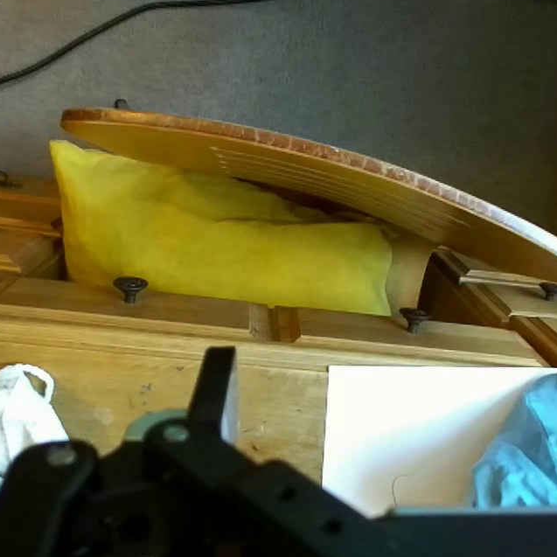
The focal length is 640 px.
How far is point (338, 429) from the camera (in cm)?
53.4
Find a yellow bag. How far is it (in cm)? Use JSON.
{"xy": [185, 228], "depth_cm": 72.3}
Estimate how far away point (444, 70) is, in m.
1.158
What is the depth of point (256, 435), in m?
0.533
